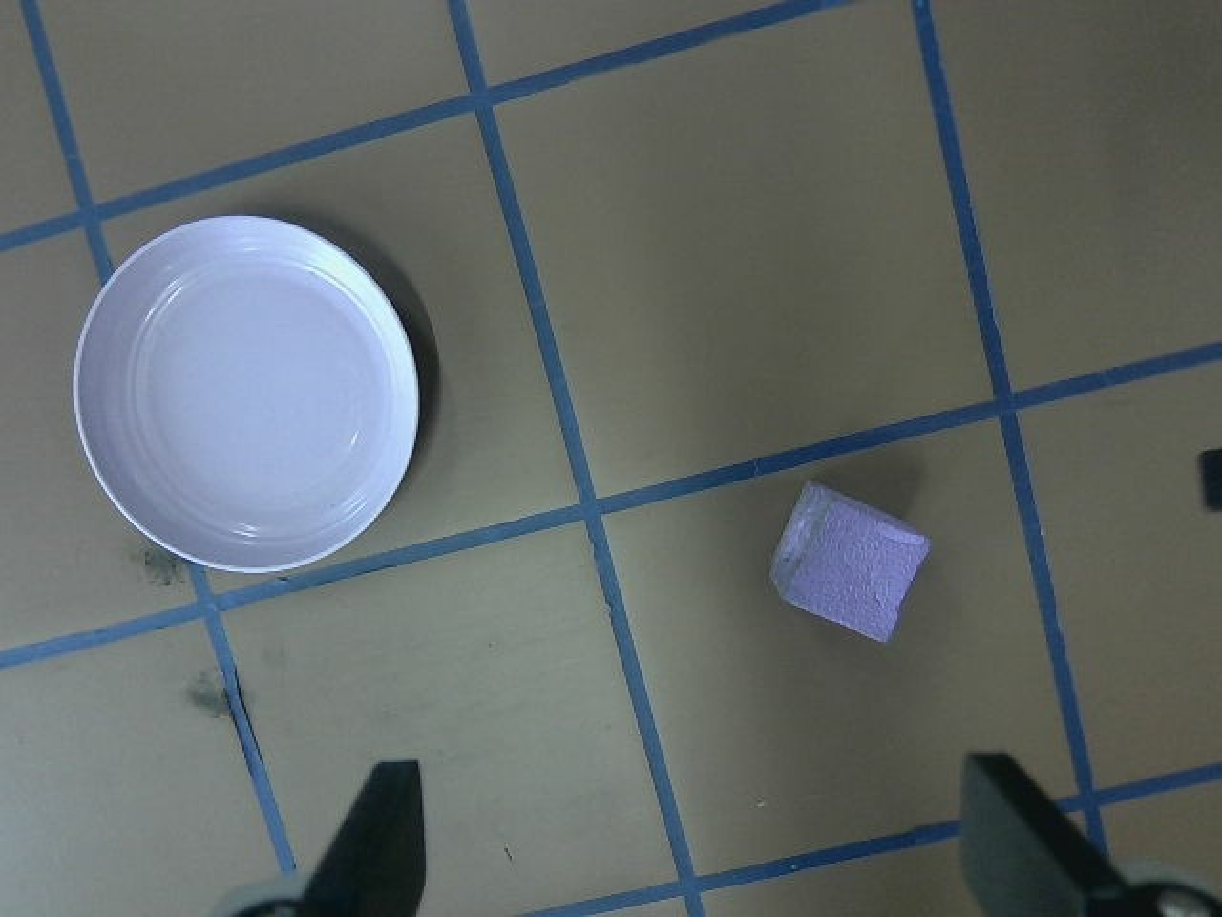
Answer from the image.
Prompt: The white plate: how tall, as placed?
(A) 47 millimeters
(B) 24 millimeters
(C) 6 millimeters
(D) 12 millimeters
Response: (B) 24 millimeters

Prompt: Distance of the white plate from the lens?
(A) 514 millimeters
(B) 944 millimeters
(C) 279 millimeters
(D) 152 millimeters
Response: (A) 514 millimeters

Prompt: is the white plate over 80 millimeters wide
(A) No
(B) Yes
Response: (B) Yes

